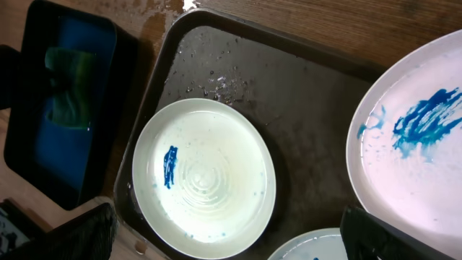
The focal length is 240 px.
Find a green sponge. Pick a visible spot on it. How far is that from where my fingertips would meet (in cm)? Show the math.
Where the fingertips would meet: at (228, 215), depth: about 9.5 cm
Green sponge: at (69, 62), depth: about 33.0 cm
Forward = object depth - fingertip depth = 33.0 - 9.5 = 23.5 cm
Right of the fingertips: about -22.6 cm
Down from the fingertips: about -13.0 cm
Distance = sqrt(forward^2 + right^2 + down^2) = sqrt(23.5^2 + (-22.6)^2 + (-13.0)^2) = 35.1 cm
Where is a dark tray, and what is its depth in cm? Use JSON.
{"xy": [296, 93], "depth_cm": 24.4}
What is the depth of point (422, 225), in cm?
20.2
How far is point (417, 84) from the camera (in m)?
0.187
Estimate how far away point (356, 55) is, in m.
0.224
